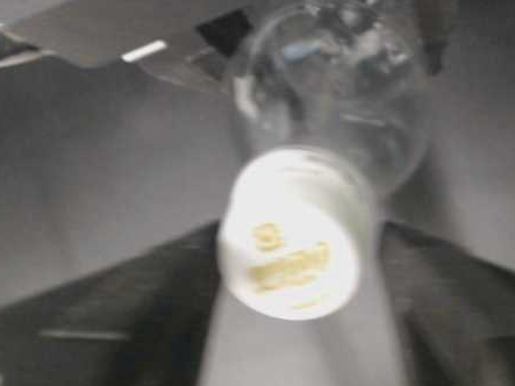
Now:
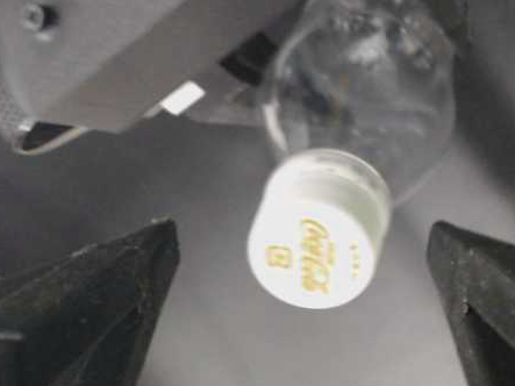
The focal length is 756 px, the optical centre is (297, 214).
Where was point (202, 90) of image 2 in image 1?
[164, 42]
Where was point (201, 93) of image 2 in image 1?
[161, 45]
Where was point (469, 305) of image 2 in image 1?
on the gripper
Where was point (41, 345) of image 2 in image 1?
on the gripper
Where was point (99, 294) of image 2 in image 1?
on the gripper
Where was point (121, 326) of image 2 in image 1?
on the gripper
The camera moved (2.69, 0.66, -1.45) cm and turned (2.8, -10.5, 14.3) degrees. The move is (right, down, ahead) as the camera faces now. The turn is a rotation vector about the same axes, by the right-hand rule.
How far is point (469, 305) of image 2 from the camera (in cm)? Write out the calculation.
In image 1: it moves with the camera, so can't triangulate
Depth by eye ≈ 13.1 cm
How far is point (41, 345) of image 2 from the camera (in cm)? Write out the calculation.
In image 1: it moves with the camera, so can't triangulate
Depth by eye ≈ 9.3 cm
